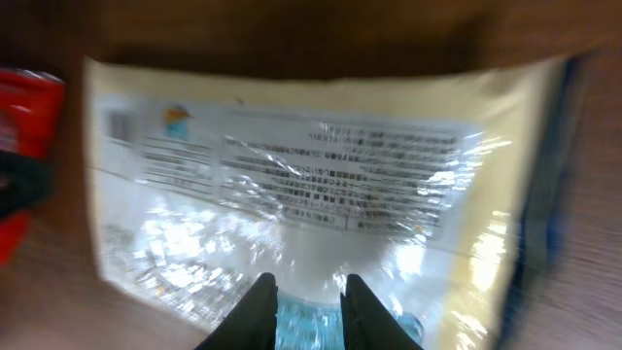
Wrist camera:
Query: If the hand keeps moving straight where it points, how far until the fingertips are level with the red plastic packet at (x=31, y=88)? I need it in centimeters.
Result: 13.2 cm.
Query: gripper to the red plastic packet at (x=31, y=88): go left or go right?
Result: Left.
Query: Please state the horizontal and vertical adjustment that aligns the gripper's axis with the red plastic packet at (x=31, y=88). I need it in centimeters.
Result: 17.8 cm to the left, 3.8 cm up.
